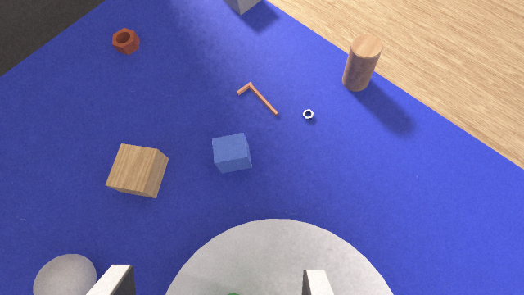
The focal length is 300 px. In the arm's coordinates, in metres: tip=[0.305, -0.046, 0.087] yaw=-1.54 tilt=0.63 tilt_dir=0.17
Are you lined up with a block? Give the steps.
Block: at (231, 152)
Where the gripper would land if lowered straight down: (257, 275)
Error right in the image ~ -0.022 m
Error up in the image ~ 0.098 m
Image right, in the arm's axes = (cos(yaw), sin(yaw)) = (cos(-1.54), sin(-1.54)) = (0.031, -1.000)
Image up, in the arm's axes = (-sin(yaw), cos(yaw)) = (1.000, 0.031)
Move = error right * image right + error up * image up = -0.022 * (0.031, -1.000) + 0.098 * (1.000, 0.031) = (0.097, 0.025) m
New position = tip + move = (0.305, -0.046) + (0.097, 0.025) = (0.402, -0.021) m
Length of the move = sqrt(0.097**2 + 0.025**2) = 0.100 m
Lined up (within 0.02 m)? 0.100 >= 0.02, so no
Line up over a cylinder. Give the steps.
Cylinder: at (361, 61)
Where the gripper would land if lowered straight down: (257, 275)
Error right in the image ~ 0.092 m
Error up in the image ~ 0.174 m
Image right, in the arm's axes = (cos(yaw), sin(yaw)) = (cos(-1.54), sin(-1.54)) = (0.031, -1.000)
Image up, in the arm's axes = (-sin(yaw), cos(yaw)) = (1.000, 0.031)
Move = error right * image right + error up * image up = 0.092 * (0.031, -1.000) + 0.174 * (1.000, 0.031) = (0.177, -0.087) m
New position = tip + move = (0.305, -0.046) + (0.177, -0.087) = (0.482, -0.133) m
Length of the move = sqrt(0.177**2 + (-0.087)**2) = 0.197 m
Lined up before the move (within 0.02 m)? 0.197 >= 0.02, so no
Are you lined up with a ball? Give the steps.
Ball: at (65, 276)
Where the gripper would land if lowered straight down: (257, 275)
Error right in the image ~ -0.142 m
Error up in the image ~ -0.004 m
Image right, in the arm's axes = (cos(yaw), sin(yaw)) = (cos(-1.54), sin(-1.54)) = (0.031, -1.000)
Image up, in the arm's axes = (-sin(yaw), cos(yaw)) = (1.000, 0.031)
Move = error right * image right + error up * image up = -0.142 * (0.031, -1.000) + (-0.004) * (1.000, 0.031) = (-0.008, 0.142) m
New position = tip + move = (0.305, -0.046) + (-0.008, 0.142) = (0.297, 0.096) m
Length of the move = sqrt((-0.008)**2 + 0.142**2) = 0.142 m
Lined up (within 0.02 m)? 0.142 >= 0.02, so no
